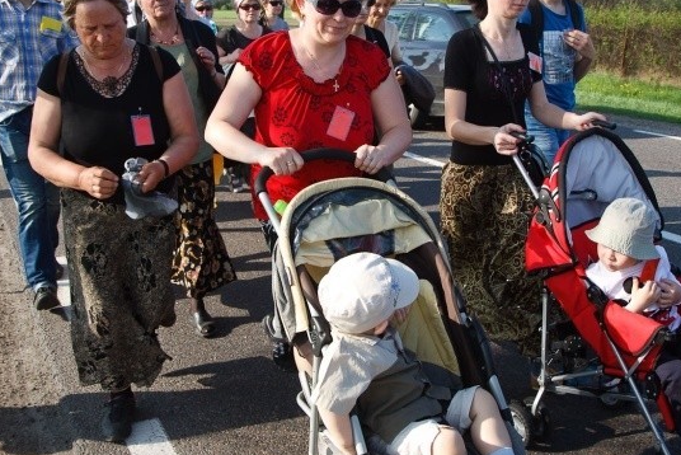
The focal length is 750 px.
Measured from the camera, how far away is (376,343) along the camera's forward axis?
2.54 meters

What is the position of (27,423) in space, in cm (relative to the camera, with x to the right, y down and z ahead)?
(-152, 95, 381)

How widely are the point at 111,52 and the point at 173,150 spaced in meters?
0.52

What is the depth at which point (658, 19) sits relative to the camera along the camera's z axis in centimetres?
1776

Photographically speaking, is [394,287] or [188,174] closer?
[394,287]

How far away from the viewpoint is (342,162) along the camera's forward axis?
322 centimetres

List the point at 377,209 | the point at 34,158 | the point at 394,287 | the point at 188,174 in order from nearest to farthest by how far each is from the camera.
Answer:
the point at 394,287 < the point at 377,209 < the point at 34,158 < the point at 188,174

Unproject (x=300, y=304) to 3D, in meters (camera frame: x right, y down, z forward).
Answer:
(-0.14, 0.27, 2.71)

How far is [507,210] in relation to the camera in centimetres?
390

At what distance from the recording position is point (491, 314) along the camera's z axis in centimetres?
394

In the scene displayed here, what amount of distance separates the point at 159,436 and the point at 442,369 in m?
1.57

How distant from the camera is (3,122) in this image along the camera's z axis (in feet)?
16.3

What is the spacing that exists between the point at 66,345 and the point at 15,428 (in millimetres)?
913

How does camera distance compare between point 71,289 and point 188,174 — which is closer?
point 71,289

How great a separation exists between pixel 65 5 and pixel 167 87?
0.55m

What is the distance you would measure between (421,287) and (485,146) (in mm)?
1271

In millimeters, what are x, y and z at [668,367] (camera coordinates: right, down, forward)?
(1255, 538, 2821)

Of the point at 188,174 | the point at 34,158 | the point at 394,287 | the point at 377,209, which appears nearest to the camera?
the point at 394,287

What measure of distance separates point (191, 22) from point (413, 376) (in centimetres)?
332

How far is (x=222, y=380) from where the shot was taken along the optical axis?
4.23 metres

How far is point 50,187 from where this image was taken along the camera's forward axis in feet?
16.5

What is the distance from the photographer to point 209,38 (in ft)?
16.8
